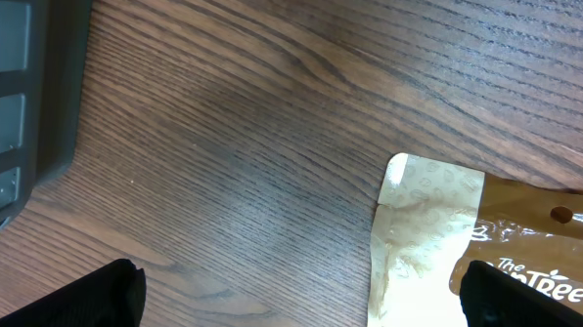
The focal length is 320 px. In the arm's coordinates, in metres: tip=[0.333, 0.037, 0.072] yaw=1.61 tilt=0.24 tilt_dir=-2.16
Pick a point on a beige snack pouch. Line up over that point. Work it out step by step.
Beige snack pouch: at (459, 216)
Going straight down, the gripper lands at: (319, 183)
Offset right in the picture ≈ 0.072 m
Offset up in the picture ≈ -0.010 m
Picture right, in the arm's axes = (cos(yaw), sin(yaw)) = (cos(1.61), sin(1.61)) = (-0.039, 0.999)
Picture up, in the arm's axes = (-sin(yaw), cos(yaw)) = (-0.999, -0.039)
Move = offset right × picture right + offset up × picture up = 0.072 × (-0.039, 0.999) + (-0.010) × (-0.999, -0.039) = (0.007, 0.072) m
New position = tip + move = (0.333, 0.037) + (0.007, 0.072) = (0.340, 0.109) m
Length of the move = √(0.007² + 0.072²) = 0.072 m
Lined up to begin with (within 0.02 m)? 0.072 ≥ 0.02, so no
